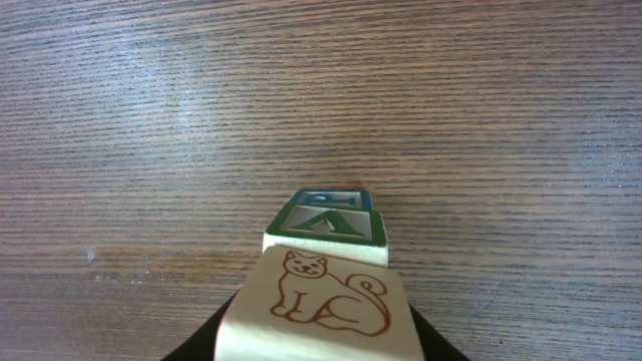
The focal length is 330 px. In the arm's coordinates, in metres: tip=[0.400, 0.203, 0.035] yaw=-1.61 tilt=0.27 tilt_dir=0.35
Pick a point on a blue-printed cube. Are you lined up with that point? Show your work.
Blue-printed cube: pixel (333, 197)
Where the gripper would land: (328, 243)
Gap right in the image ≈ 0.002 m
Gap up in the image ≈ 0.023 m
Image right, in the arm's axes = (cos(yaw), sin(yaw)) = (cos(-1.61), sin(-1.61)) = (-0.039, -0.999)
Image up, in the arm's axes = (-sin(yaw), cos(yaw)) = (0.999, -0.039)
Move = gap right × image right + gap up × image up = 0.002 × (-0.039, -0.999) + 0.023 × (0.999, -0.039) = (0.023, -0.003) m
Goal = tip + move = (0.400, 0.203) + (0.023, -0.003) = (0.423, 0.200) m
Distance to move = √(0.023² + (-0.003)²) = 0.023 m
Lined up (within 0.02 m)? 0.023 ≥ 0.02, so no
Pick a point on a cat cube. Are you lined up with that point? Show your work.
Cat cube: pixel (320, 295)
Where the gripper would land: (328, 243)
Gap right in the image ≈ 0.003 m
Gap up in the image ≈ 0.015 m, after correcting for the viewing angle (in raw pixels, the point is below the landing spot)
Image right, in the arm's axes = (cos(yaw), sin(yaw)) = (cos(-1.61), sin(-1.61)) = (-0.039, -0.999)
Image up, in the arm's axes = (-sin(yaw), cos(yaw)) = (0.999, -0.039)
Move = gap right × image right + gap up × image up = 0.003 × (-0.039, -0.999) + 0.015 × (0.999, -0.039) = (0.015, -0.004) m
Goal = tip + move = (0.400, 0.203) + (0.015, -0.004) = (0.415, 0.199) m
Distance to move = √(0.015² + (-0.004)²) = 0.016 m
Lined up (within 0.02 m)? 0.016 < 0.02, so yes
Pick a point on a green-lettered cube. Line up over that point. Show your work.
Green-lettered cube: pixel (326, 223)
Where the gripper would land: (328, 243)
Gap right in the image ≈ 0.002 m
Gap up in the image ≈ 0.021 m
Image right, in the arm's axes = (cos(yaw), sin(yaw)) = (cos(-1.61), sin(-1.61)) = (-0.039, -0.999)
Image up, in the arm's axes = (-sin(yaw), cos(yaw)) = (0.999, -0.039)
Move = gap right × image right + gap up × image up = 0.002 × (-0.039, -0.999) + 0.021 × (0.999, -0.039) = (0.021, -0.003) m
Goal = tip + move = (0.400, 0.203) + (0.021, -0.003) = (0.421, 0.200) m
Distance to move = √(0.021² + (-0.003)²) = 0.021 m
Lined up already (within 0.02 m)? 0.021 ≥ 0.02, so no
